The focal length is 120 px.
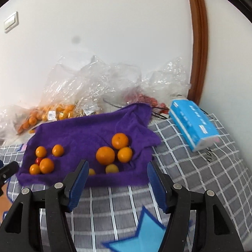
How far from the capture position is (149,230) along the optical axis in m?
0.15

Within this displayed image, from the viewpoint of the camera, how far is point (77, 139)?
330mm

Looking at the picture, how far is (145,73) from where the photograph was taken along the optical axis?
1.504 feet

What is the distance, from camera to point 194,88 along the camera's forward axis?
0.50 metres

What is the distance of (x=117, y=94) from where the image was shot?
35.6 centimetres

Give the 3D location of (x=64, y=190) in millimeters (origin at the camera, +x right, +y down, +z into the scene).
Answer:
(-40, 42, 63)

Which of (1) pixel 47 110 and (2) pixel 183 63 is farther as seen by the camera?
(2) pixel 183 63

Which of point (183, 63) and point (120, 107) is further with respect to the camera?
point (183, 63)

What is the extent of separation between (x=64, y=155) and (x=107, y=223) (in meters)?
0.21

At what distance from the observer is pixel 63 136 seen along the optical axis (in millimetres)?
343

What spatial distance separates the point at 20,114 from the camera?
337 mm

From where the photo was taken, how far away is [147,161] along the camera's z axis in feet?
0.77

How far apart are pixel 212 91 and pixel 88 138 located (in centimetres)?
54.1

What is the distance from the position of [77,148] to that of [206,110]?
573mm

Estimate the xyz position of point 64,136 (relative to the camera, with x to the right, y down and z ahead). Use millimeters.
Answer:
(-195, 33, 340)

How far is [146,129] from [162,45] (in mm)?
368

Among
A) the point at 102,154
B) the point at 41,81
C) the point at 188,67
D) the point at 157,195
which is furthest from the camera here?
the point at 188,67
